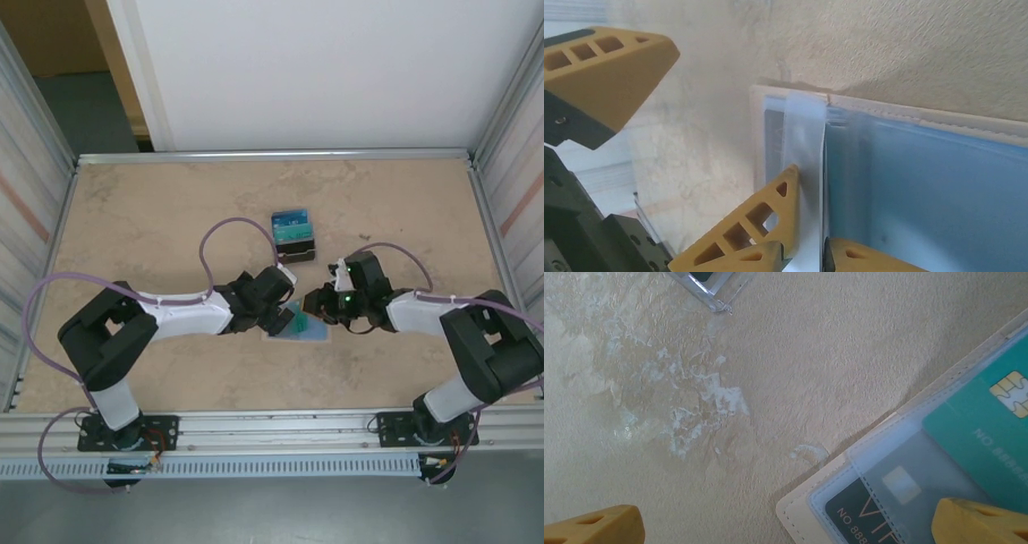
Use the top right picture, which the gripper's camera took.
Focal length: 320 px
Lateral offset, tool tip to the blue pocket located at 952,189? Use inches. 1.7 right
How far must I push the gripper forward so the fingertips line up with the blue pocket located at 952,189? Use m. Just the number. 0.008
